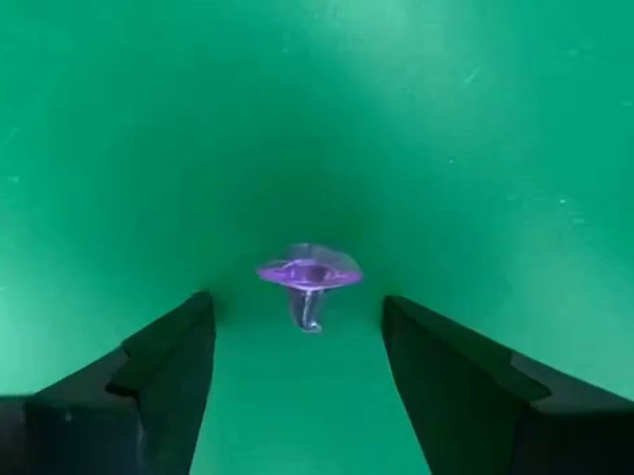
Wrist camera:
Exercise: find the lateral displacement from the fingertips to the small purple trinket seen at [318, 269]. Answer in cm. Return JSON. Count right as positive.

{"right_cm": 0.2}

